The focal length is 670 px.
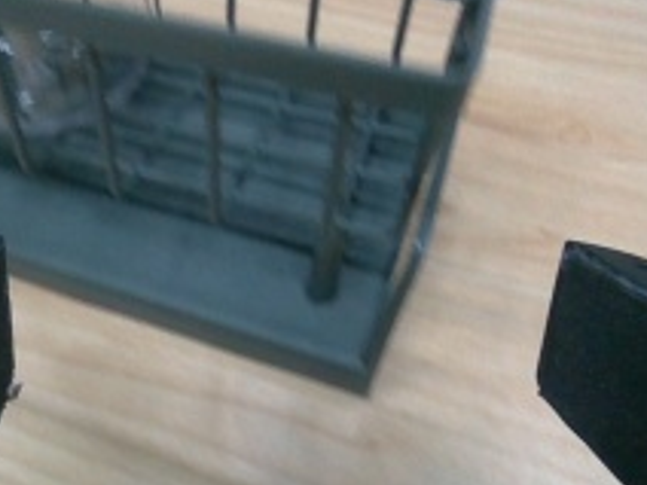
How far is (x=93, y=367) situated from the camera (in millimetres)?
183

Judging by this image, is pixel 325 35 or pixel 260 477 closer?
pixel 260 477

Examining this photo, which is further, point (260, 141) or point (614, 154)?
point (614, 154)

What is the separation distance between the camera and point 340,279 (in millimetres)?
191

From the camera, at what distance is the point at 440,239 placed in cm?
23.1

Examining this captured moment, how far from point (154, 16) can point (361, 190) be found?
0.106 meters

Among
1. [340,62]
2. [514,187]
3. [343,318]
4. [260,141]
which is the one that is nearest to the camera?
[340,62]

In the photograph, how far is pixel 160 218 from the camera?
0.652ft

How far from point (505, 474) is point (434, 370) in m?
0.032

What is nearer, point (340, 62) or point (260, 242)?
point (340, 62)

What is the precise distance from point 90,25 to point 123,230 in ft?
0.277

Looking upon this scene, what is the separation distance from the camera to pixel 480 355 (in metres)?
0.203

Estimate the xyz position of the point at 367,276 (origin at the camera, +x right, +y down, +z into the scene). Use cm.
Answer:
(1.2, 1.0, 19.2)

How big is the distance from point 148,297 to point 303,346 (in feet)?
0.153

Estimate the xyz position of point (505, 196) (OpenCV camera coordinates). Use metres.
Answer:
(0.063, -0.016, 0.248)

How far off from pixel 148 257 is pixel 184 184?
0.086ft

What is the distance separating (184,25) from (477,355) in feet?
0.428

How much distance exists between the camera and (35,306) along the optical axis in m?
0.194

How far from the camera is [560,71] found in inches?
11.90

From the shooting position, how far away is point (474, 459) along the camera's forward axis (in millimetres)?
181

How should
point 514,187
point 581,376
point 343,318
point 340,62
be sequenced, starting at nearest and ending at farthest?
point 581,376 → point 340,62 → point 343,318 → point 514,187

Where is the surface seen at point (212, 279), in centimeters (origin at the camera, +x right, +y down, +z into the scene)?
(-3.2, 1.1, 19.0)

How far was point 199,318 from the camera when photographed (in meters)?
0.186
